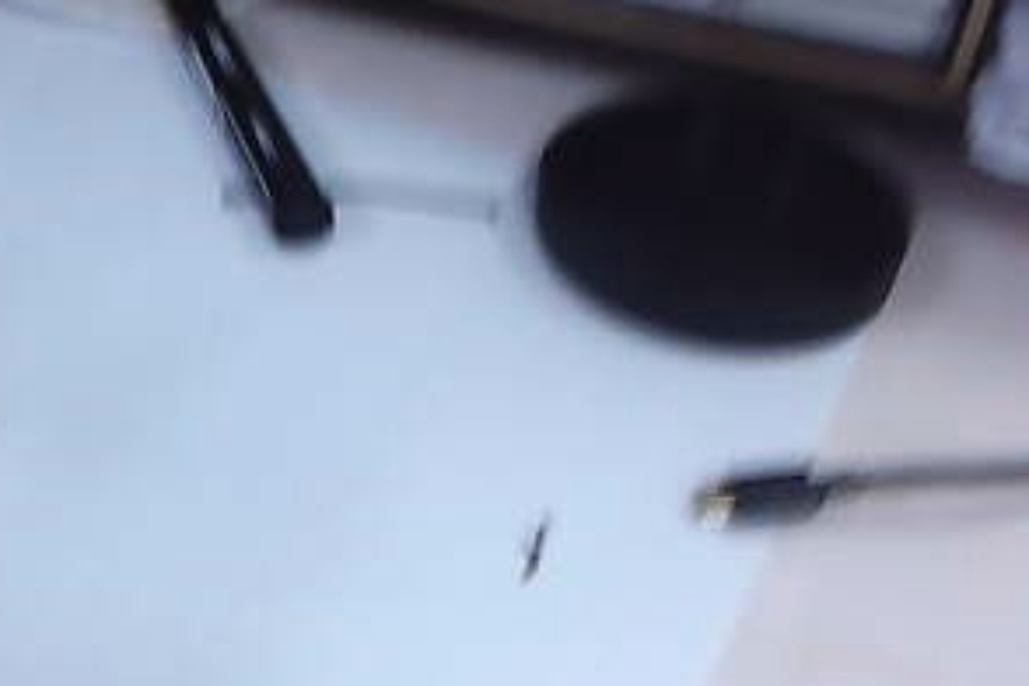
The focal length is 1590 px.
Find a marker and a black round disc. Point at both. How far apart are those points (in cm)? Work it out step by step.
Marker: pixel (299, 211), depth ≈ 44.0 cm
Black round disc: pixel (712, 215), depth ≈ 44.7 cm
Offset across the image ≈ 11.6 cm
Depth offset = 44.7 − 44.0 = 0.7 cm
Distance = √(offset across the image² + depth offset²) = √(11.6² + 0.7²) = 11.6 cm
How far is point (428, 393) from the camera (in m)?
0.392
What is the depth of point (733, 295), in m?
0.410
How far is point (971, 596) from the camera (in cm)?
34.8
